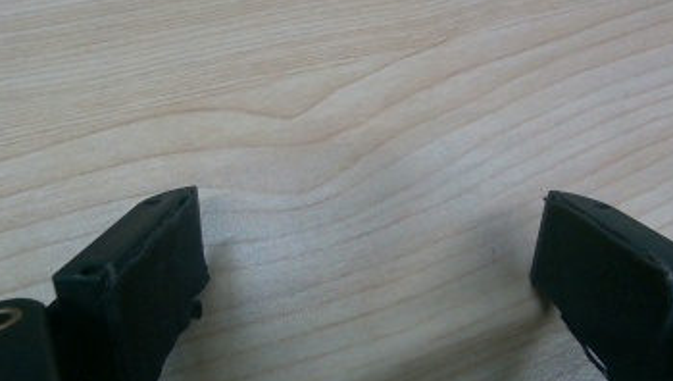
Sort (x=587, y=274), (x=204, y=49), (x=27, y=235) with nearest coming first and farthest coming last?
(x=587, y=274), (x=27, y=235), (x=204, y=49)

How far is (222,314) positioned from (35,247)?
5.3 cm

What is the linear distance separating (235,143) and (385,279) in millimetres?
57

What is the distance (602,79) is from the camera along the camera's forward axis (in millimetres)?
137

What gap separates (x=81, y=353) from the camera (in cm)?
6.0

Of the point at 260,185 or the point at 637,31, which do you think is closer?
the point at 260,185

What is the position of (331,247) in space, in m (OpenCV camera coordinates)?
(-0.001, 0.015, 0.113)

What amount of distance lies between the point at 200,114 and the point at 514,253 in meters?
0.097

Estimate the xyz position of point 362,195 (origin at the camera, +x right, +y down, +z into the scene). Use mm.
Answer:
(7, 1, 118)

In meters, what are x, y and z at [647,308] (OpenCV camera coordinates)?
(0.045, 0.017, 0.061)

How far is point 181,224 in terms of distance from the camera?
0.258 ft

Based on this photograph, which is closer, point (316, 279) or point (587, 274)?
point (587, 274)

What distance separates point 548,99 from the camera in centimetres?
13.2

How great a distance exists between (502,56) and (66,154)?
13.8 centimetres

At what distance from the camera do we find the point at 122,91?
0.127m

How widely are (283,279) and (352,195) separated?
0.099ft

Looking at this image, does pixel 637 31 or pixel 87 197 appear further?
pixel 637 31

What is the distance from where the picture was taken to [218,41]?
137 millimetres

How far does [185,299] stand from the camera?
0.080 metres

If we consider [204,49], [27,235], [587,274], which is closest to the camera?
[587,274]

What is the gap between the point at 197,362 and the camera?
0.098 m

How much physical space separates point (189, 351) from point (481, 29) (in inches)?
5.31

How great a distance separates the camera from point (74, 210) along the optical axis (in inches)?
4.42
